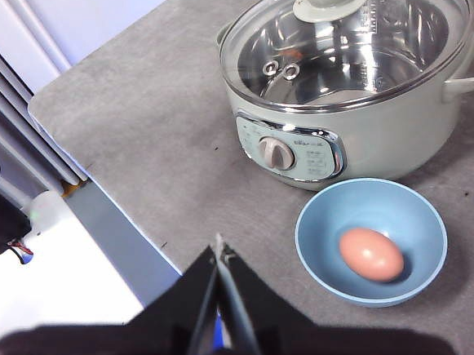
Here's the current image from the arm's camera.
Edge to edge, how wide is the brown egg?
Approximately 0.042 metres
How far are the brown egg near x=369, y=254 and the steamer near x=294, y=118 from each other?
Approximately 0.138 metres
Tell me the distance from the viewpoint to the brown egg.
Approximately 0.329 metres
